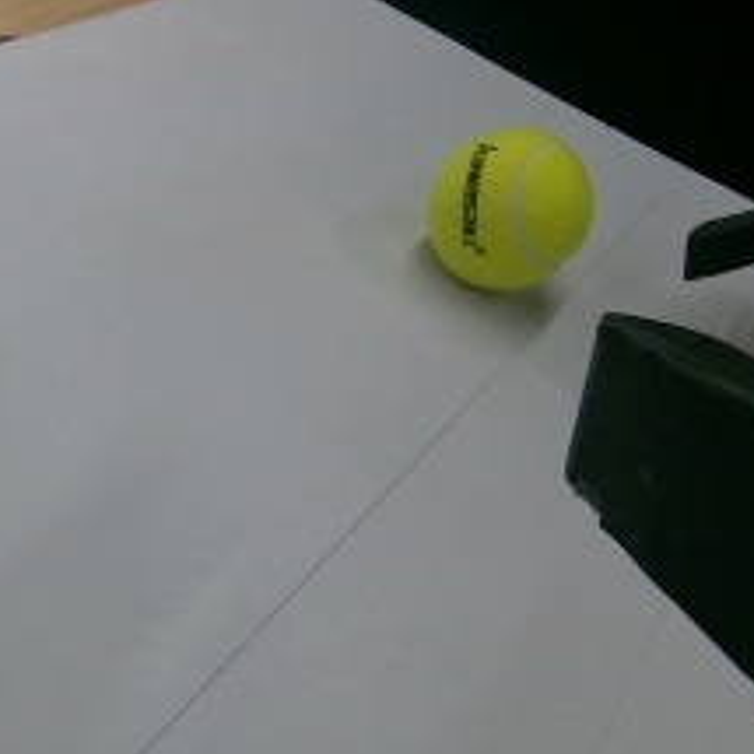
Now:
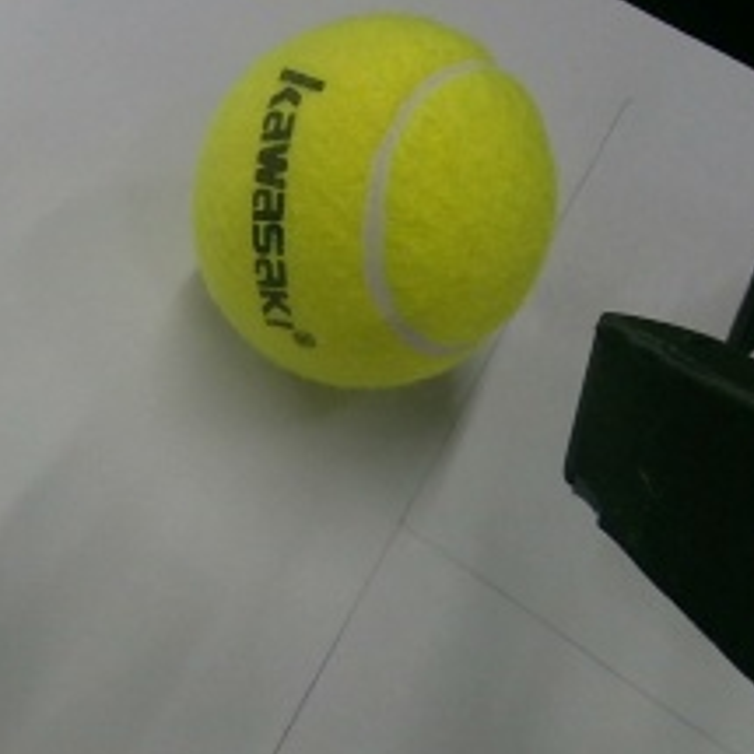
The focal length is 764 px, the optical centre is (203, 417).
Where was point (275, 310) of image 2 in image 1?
[469, 237]
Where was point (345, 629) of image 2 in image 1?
[492, 382]
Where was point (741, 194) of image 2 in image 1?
hidden
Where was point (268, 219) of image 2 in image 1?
[471, 196]
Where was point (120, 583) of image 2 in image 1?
[393, 347]
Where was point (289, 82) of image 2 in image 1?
[482, 147]
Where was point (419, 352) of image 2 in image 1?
[531, 259]
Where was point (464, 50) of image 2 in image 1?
[554, 140]
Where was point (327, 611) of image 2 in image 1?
[484, 375]
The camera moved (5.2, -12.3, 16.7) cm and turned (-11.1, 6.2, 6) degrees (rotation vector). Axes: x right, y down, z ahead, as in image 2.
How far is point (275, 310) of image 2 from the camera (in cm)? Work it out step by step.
In image 1: (469, 237)
Lens distortion: small
Corrected for the turn = (469, 237) rotated by (11.1, -6.2, -6) degrees = (366, 55)
Disparity in y = 55 - 310 = -255 px
Pixels from centre = 55 - 417 = -362 px
Depth = (focal length * move down - pixels from centre * move ahead) / disparity = (764 * (-12.3) - (-362) * 16.7) / (-255) = (-9397.2 - (-6045.4)) / (-255) = -3351.8 / (-255) = 13.1 cm
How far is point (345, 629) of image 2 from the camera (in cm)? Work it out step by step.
In image 1: (492, 382)
Lens distortion: small
Corrected for the turn = (492, 382) rotated by (11.1, -6.2, -6) degrees = (395, 208)
Disparity in y = 208 - 629 = -421 px
Pixels from centre = 208 - 417 = -209 px
Depth = (focal length * move down - pixels from centre * move ahead) / disparity = (764 * (-12.3) - (-209) * 16.7) / (-421) = (-9397.2 - (-3490.3)) / (-421) = -5906.9 / (-421) = 14.0 cm
